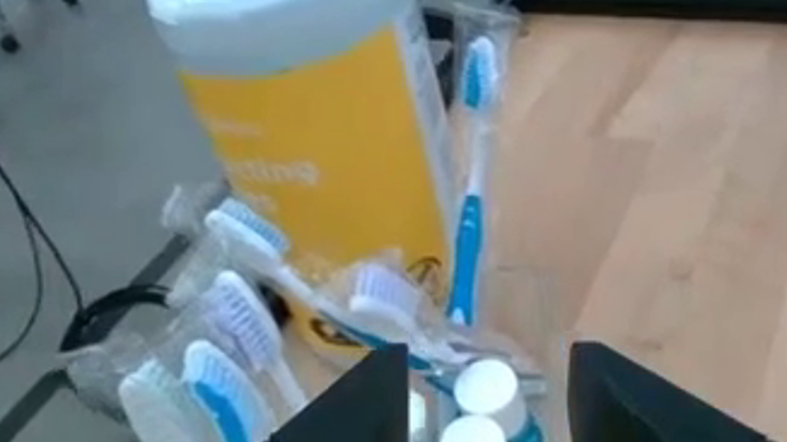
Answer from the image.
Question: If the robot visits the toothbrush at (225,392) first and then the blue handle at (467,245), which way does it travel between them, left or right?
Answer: right

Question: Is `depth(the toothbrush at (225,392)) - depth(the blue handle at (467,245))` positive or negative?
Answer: negative

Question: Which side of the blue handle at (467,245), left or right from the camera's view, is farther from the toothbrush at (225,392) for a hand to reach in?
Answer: right

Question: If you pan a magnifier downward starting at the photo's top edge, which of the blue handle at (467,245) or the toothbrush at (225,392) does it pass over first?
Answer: the blue handle

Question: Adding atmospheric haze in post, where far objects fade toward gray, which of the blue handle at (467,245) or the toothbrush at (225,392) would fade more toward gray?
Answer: the blue handle

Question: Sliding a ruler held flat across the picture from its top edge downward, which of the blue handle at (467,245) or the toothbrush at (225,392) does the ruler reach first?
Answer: the blue handle

